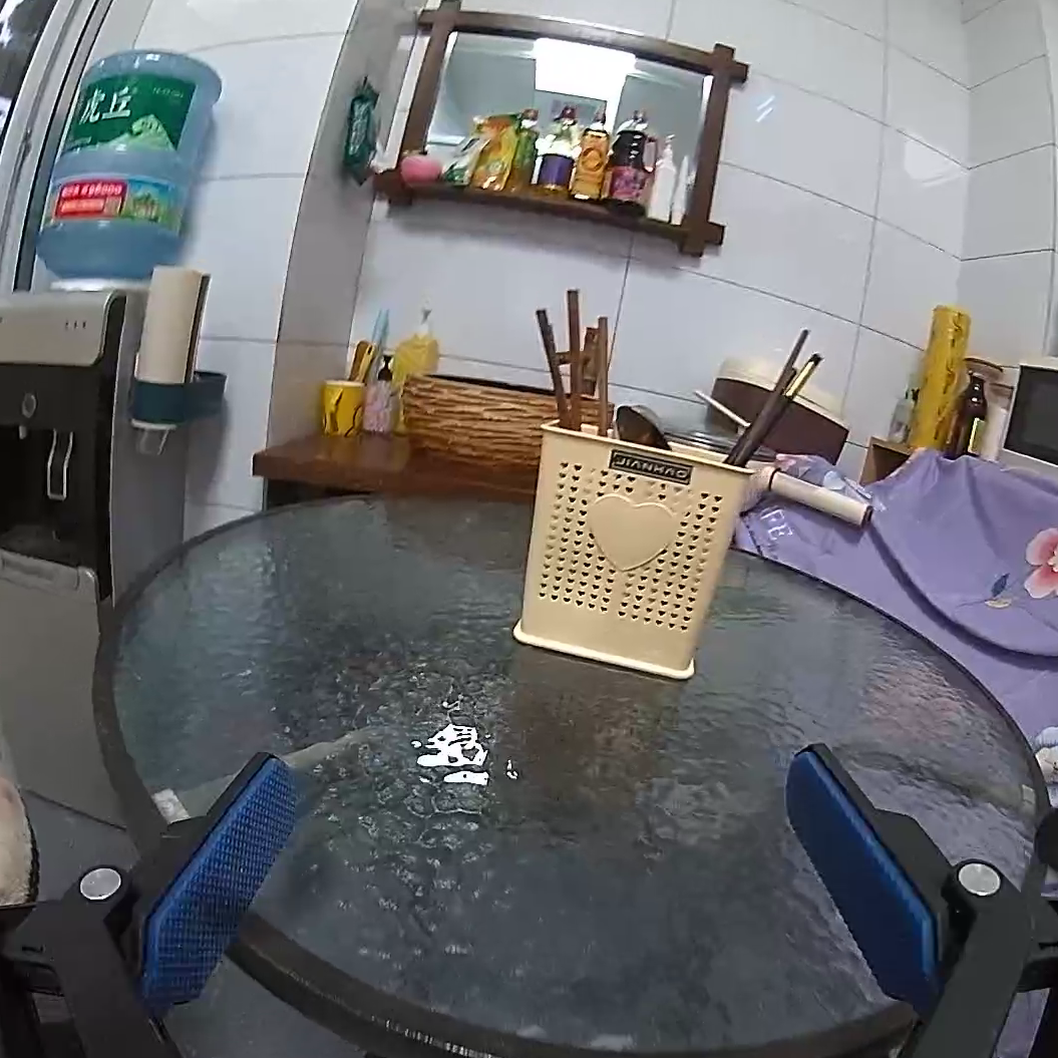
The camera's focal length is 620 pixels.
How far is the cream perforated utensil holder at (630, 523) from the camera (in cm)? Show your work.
True size ≈ 13.1 cm
Edges: (531, 530), (719, 573)
Size in pixels = sqrt((719 - 531)^2 + (573 - 530)^2) = 193 px
Distance from the camera = focal length * true size / size in pixels = 620 * 13.1 / 193 = 42.1 cm
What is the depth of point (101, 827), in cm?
88.7
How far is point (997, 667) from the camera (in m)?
0.701
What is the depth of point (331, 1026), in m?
0.160
